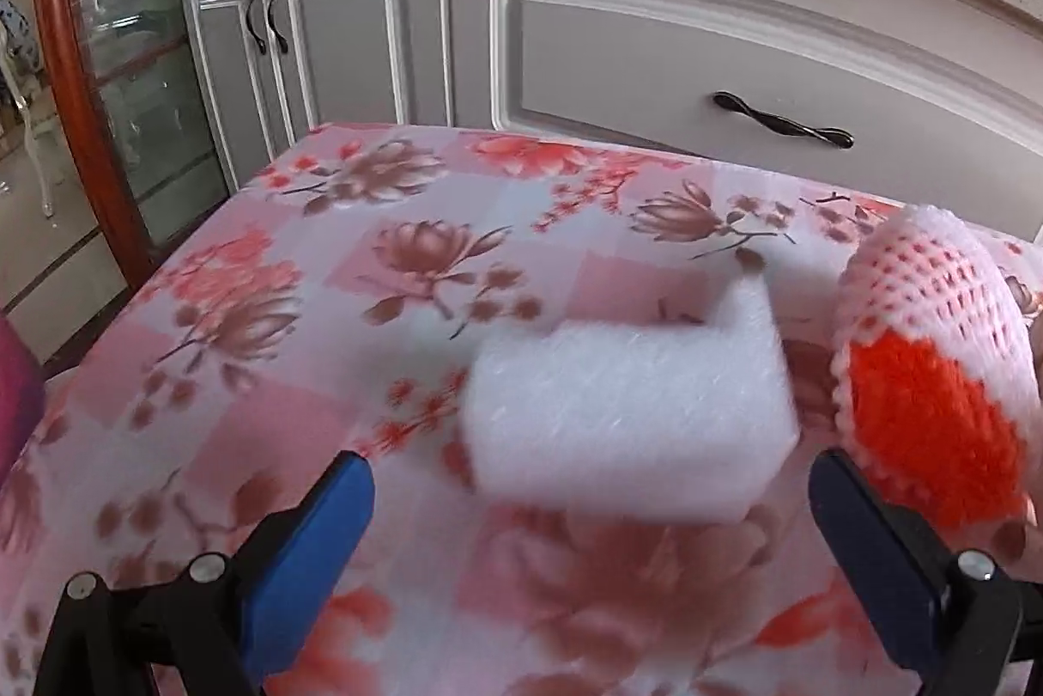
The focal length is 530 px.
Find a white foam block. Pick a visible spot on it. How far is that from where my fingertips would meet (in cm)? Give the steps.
Where the fingertips would meet: pixel (592, 446), depth ≈ 13.1 cm
White foam block: pixel (672, 423), depth ≈ 12.8 cm
Ahead = object depth − fingertip depth = 12.8 − 13.1 = -0.3 cm
Right of the fingertips ≈ 2.0 cm
Down from the fingertips ≈ -0.6 cm
Straight-line distance = √(ahead² + right² + down²) = √((-0.3)² + 2.0² + (-0.6)²) = 2.1 cm
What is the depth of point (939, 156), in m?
0.368
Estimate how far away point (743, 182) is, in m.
0.311
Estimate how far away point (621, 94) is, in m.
0.479
